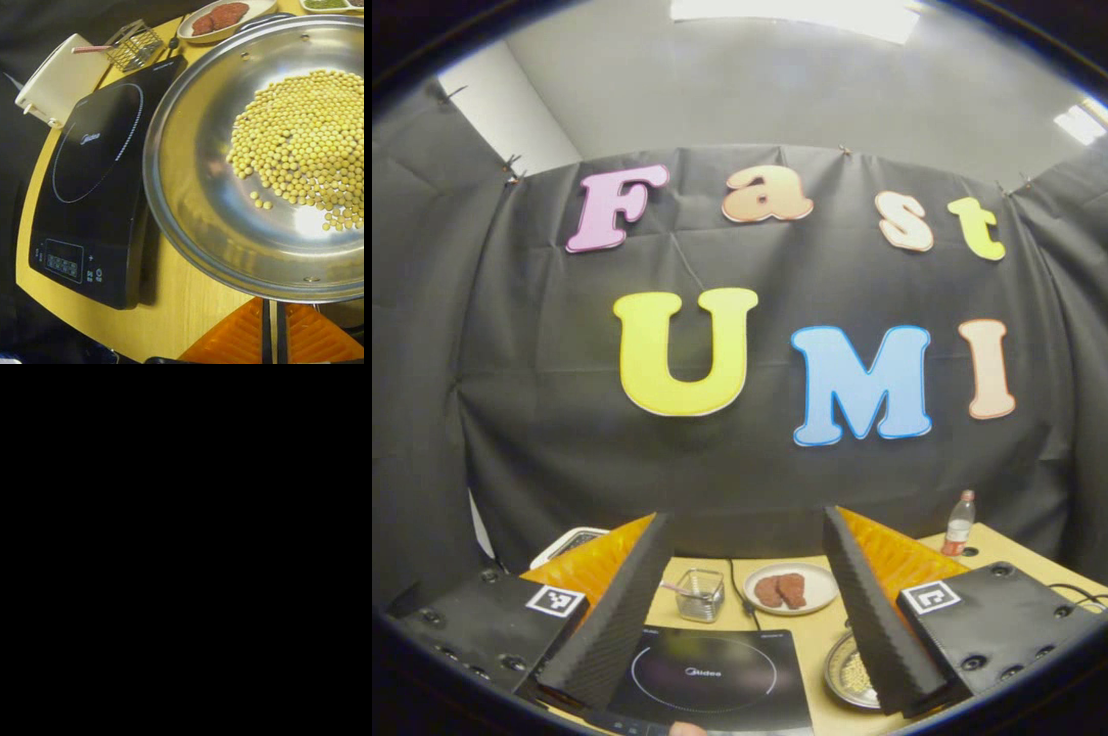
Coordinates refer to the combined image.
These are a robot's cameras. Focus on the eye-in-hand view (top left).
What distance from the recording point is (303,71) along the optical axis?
0.211 meters

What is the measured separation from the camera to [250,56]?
8.80 inches

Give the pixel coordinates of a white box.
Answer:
[57,89]

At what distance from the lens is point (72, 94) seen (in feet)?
1.646

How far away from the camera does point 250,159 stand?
210mm

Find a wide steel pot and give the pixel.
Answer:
(201, 162)

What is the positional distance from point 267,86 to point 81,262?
0.956 feet

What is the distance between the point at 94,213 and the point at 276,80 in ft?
0.825

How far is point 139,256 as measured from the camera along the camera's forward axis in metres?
0.232

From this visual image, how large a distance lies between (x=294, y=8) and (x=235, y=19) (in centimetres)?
11.8

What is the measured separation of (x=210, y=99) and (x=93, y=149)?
0.600 ft

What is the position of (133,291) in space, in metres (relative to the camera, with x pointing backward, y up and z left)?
(-0.216, -0.113, 0.053)

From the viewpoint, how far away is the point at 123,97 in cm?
34.9

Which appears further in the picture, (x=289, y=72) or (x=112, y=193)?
(x=112, y=193)

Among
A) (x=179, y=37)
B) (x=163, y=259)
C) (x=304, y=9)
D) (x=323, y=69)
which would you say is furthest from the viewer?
(x=179, y=37)

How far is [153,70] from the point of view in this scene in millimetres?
340

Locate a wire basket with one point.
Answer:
(135, 45)

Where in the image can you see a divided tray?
(344,1)

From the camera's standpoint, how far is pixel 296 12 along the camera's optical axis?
0.334 meters

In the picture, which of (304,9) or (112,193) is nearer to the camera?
(112,193)

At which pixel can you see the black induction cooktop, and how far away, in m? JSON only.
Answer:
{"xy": [99, 178], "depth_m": 0.295}

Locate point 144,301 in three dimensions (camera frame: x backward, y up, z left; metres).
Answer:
(-0.252, -0.146, 0.051)
